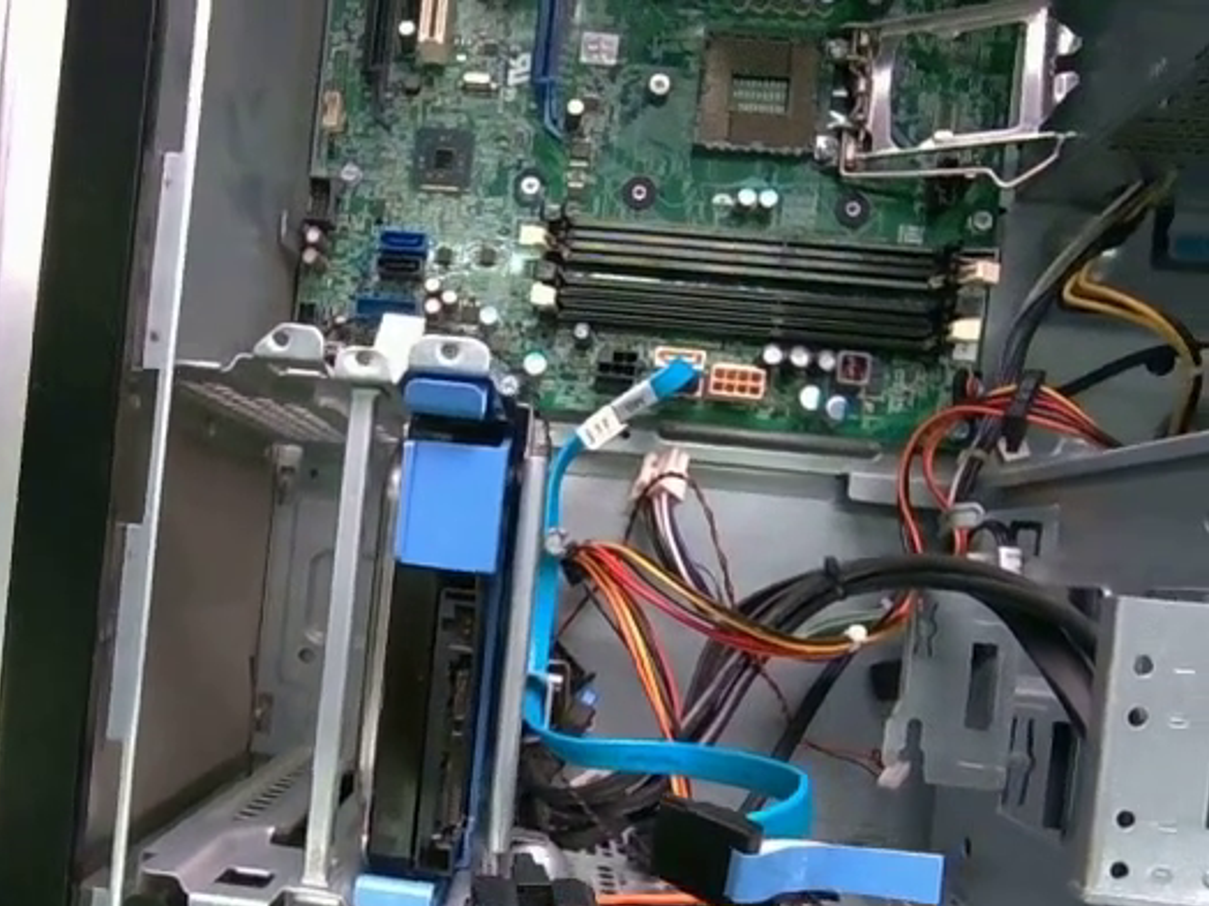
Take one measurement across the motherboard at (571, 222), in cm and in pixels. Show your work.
True span: about 24.2 cm
Edges: (305, 222), (997, 222)
Apparent span = 997 - 305 = 692 px
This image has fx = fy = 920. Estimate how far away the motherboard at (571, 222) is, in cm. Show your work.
Distance = focal length * true span / apparent span = 920 * 24.2 / 692 = 32.2 cm
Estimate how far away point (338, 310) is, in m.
0.332
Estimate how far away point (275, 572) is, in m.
0.350
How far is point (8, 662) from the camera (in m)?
0.181
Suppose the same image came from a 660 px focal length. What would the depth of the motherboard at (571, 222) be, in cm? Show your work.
Distance = focal length * true span / apparent span = 660 * 24.2 / 692 = 23.1 cm
